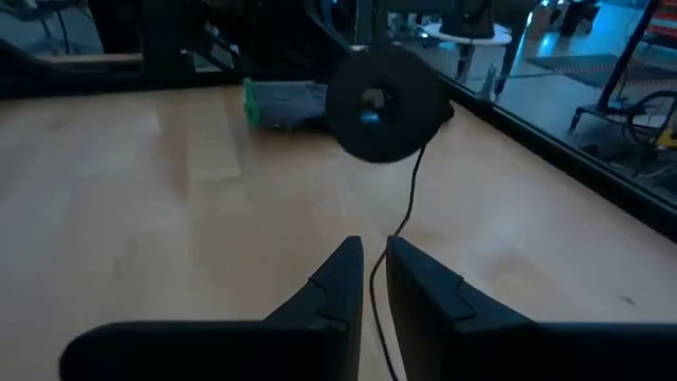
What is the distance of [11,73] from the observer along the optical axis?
1.294 ft

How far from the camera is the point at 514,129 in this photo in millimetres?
397

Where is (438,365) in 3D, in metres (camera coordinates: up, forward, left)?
(-0.033, 0.065, -0.018)

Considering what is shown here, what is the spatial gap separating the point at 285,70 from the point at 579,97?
289.3 cm

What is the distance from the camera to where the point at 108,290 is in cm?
21.5

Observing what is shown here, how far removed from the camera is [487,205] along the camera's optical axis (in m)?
0.298

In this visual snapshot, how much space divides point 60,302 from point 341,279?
0.221 meters

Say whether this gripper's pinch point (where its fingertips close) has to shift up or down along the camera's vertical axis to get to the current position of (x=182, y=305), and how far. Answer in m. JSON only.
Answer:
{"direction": "down", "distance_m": 0.051}

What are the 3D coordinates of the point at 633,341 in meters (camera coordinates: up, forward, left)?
(-0.015, 0.035, -0.030)

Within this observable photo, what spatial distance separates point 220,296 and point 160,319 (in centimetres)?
3.5

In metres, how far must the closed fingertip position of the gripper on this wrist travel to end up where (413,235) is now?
0.163

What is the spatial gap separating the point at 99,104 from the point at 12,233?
0.235 m

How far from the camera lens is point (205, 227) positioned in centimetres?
26.4

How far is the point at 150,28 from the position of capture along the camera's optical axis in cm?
41.5

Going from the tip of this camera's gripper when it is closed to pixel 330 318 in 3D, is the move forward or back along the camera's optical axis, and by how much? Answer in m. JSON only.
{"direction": "back", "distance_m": 0.051}

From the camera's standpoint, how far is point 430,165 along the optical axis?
1.136 feet

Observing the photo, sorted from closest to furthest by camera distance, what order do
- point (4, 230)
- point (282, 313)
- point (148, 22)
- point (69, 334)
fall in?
1. point (282, 313)
2. point (69, 334)
3. point (4, 230)
4. point (148, 22)

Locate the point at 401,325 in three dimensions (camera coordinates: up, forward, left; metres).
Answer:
(-0.034, 0.086, -0.015)

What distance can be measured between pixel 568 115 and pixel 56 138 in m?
2.582

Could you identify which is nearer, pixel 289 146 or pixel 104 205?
pixel 104 205

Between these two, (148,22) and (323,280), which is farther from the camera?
(148,22)

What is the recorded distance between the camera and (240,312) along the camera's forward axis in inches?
8.12

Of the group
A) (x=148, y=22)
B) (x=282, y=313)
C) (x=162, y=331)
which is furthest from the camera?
(x=148, y=22)

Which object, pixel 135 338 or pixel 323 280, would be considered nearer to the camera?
pixel 135 338

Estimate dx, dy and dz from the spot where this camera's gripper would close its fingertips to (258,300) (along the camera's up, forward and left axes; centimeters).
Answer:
(-4.9, 10.5, 6.2)

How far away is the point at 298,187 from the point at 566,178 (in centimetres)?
26.2

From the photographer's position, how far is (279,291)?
22.0cm
